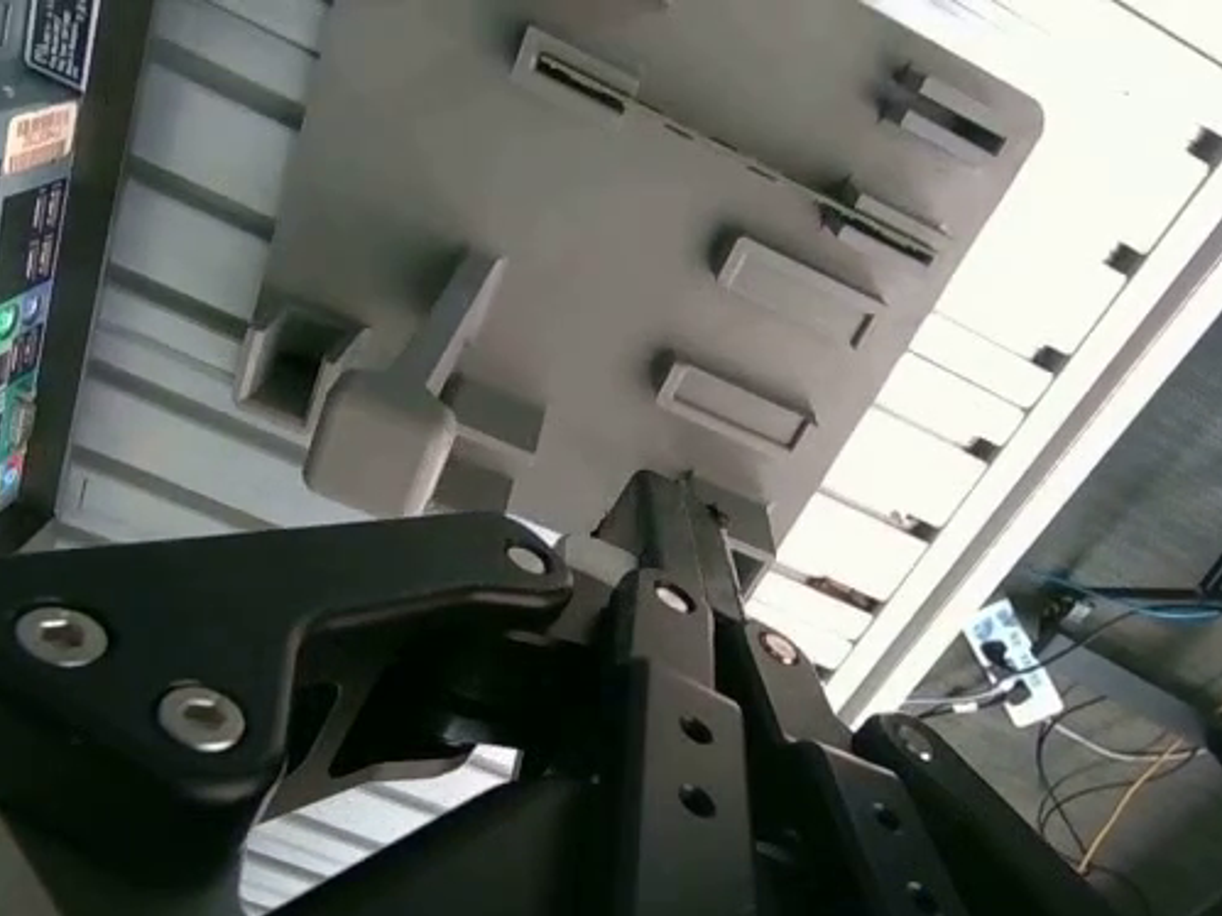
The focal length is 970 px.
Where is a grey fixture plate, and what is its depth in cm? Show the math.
Pixel: (434, 157)
Opposite edges: (273, 255), (951, 271)
Size in the image = √((951 − 273)² + (271 − 255)²) = 678 px
True size ≈ 23.4 cm
Depth = focal length × true size ÷ size in the image = 970 × 23.4 ÷ 678 = 33.5 cm
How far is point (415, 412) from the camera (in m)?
0.221
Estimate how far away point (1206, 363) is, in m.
1.191
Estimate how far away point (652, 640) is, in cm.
11.2
